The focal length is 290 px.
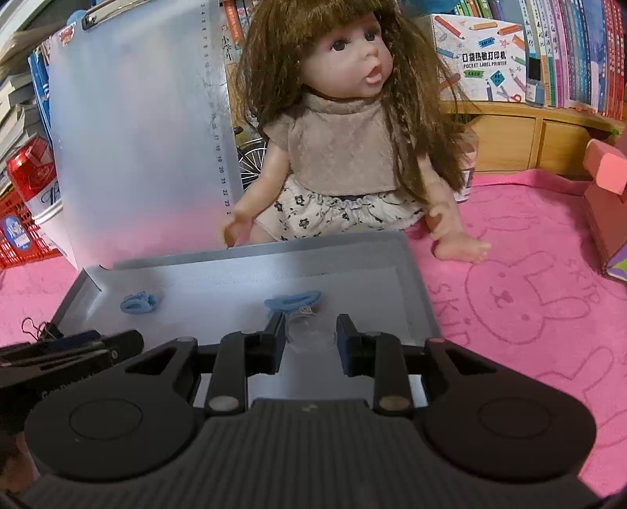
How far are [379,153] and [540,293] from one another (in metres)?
0.165

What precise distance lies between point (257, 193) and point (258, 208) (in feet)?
0.044

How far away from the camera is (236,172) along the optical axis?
0.247m

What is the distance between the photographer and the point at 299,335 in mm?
182

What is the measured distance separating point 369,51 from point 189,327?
0.228 metres

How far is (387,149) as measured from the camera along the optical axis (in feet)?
0.678

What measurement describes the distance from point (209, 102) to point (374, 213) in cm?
18.0

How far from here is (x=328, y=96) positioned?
18.8 cm

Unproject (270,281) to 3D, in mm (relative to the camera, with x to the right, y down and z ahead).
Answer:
(-29, 24, 217)

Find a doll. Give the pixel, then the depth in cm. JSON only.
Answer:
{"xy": [345, 137], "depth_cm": 20.7}

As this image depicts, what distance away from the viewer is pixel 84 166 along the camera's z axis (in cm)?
23.9

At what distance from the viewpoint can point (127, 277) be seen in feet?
0.761

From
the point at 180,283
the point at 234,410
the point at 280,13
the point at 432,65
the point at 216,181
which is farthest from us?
the point at 216,181

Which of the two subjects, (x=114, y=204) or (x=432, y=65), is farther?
(x=114, y=204)

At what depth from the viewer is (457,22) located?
0.196m

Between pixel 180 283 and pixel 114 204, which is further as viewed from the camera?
pixel 114 204

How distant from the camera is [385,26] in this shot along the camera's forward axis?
0.158m

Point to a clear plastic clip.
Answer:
(310, 335)

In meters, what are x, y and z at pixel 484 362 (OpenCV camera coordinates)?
(0.050, 0.032, 0.068)
